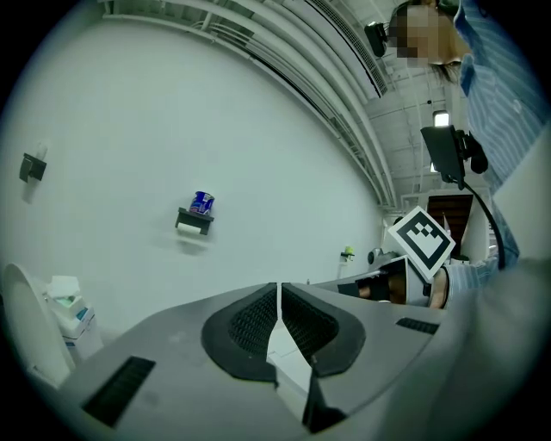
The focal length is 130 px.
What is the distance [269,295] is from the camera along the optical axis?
0.092m

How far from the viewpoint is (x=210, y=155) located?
0.668m

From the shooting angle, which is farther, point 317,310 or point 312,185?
point 312,185

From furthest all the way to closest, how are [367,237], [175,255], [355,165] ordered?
[367,237] → [355,165] → [175,255]

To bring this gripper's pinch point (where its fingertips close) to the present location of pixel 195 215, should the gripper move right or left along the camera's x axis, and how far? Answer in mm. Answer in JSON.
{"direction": "left", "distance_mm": 386}

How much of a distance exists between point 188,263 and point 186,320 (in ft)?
2.320

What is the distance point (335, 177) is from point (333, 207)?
1.340 ft

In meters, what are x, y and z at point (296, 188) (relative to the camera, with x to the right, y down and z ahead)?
(0.166, -0.270, 1.091)

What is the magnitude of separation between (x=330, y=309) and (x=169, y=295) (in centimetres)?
82.1

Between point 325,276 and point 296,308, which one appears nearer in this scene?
point 296,308

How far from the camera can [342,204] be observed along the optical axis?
1.632m

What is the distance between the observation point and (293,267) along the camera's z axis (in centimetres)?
104.4

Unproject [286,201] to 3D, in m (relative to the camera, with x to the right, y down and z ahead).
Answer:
(0.071, -0.145, 1.015)

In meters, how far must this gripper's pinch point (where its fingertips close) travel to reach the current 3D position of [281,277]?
0.944

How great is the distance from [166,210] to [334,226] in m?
1.566

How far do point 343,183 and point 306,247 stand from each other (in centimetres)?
117.4

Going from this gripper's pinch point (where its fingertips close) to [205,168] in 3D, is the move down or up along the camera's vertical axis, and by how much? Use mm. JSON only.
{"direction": "up", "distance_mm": 343}

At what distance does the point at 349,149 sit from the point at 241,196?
1790 mm

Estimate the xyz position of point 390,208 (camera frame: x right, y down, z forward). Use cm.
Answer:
(329.2, -33.5, 307.4)

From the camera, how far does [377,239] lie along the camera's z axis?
305.7 centimetres

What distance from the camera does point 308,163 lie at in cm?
121.4

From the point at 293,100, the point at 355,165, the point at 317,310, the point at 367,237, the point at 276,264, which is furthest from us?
the point at 367,237

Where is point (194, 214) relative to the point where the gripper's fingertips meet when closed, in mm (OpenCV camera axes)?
(-393, -79, 433)

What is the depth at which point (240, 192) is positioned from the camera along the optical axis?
78.5 cm

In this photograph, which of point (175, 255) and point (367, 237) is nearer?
point (175, 255)

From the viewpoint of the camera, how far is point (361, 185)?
2.187 m

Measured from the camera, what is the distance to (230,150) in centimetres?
74.1
